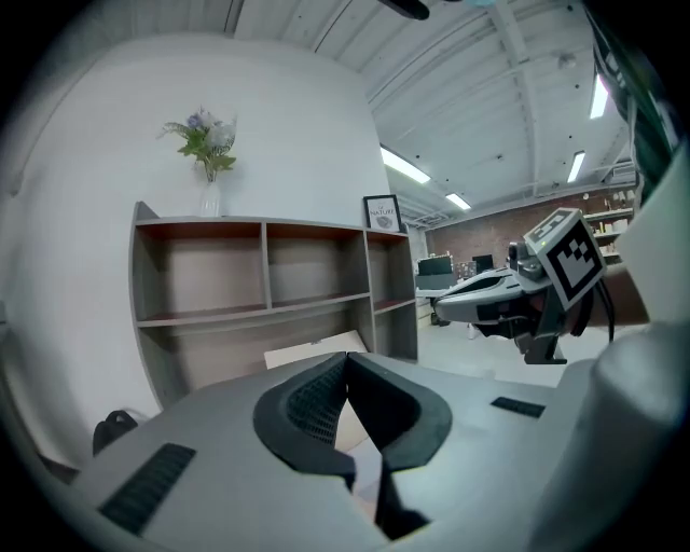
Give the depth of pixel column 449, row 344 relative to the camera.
2200 mm or so.
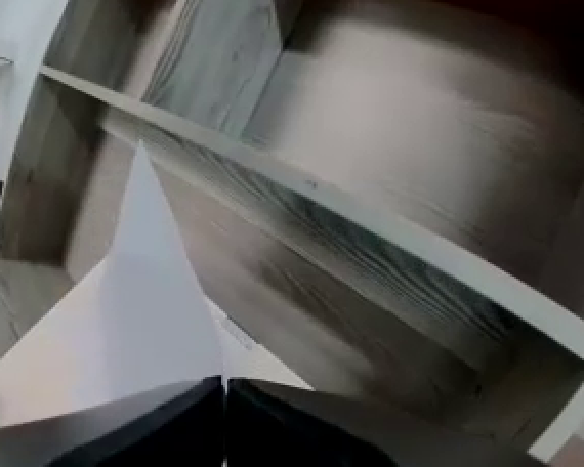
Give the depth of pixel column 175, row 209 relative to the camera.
369 mm or so.
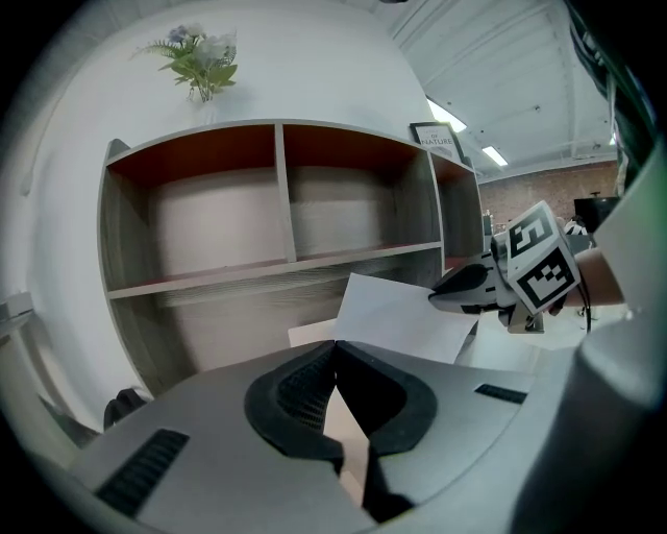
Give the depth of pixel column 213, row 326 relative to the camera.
286 mm or so.
